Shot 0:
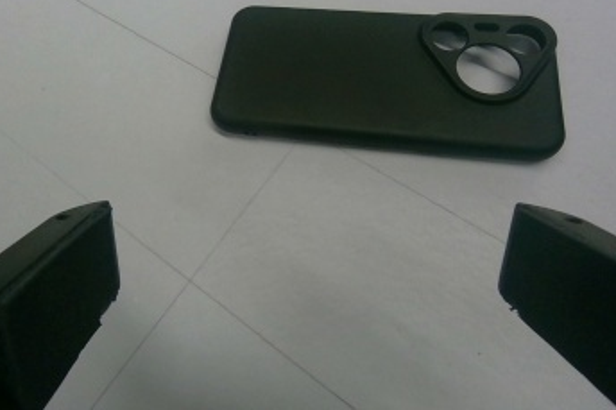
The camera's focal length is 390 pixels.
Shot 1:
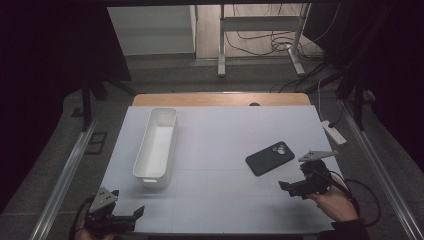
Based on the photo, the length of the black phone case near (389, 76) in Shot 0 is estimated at 165 mm.
